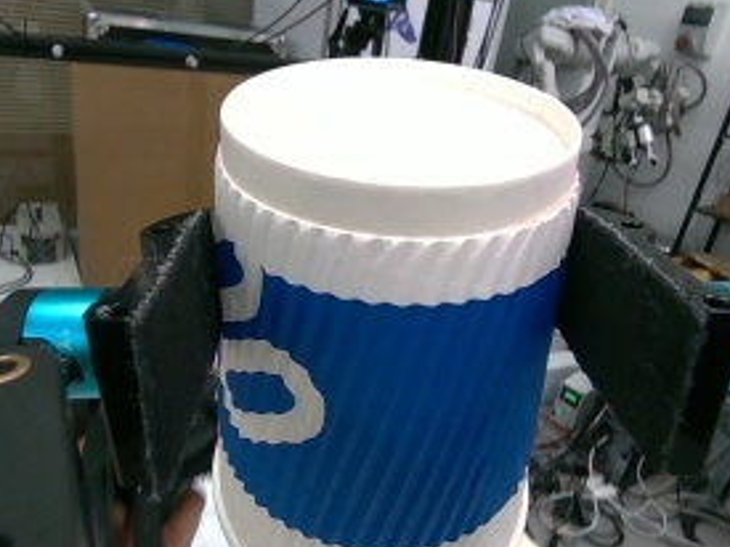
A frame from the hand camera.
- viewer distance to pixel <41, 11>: 204 cm.
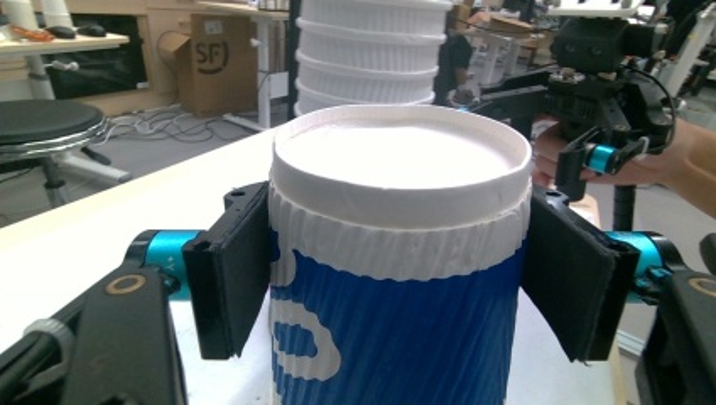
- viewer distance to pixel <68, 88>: 214 cm.
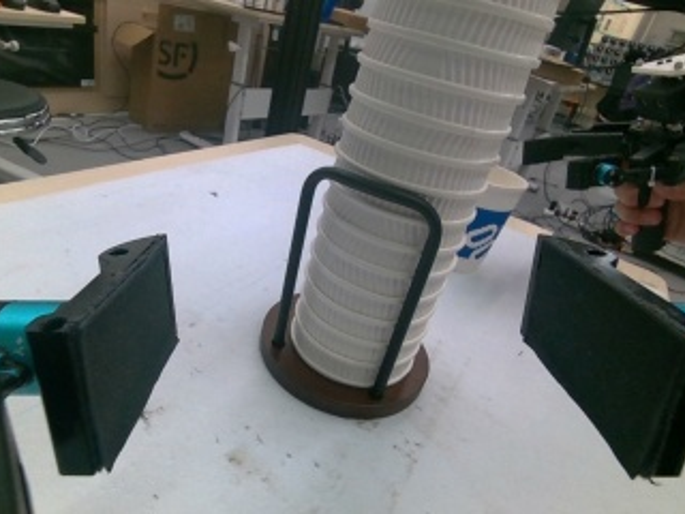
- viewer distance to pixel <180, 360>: 26 cm.
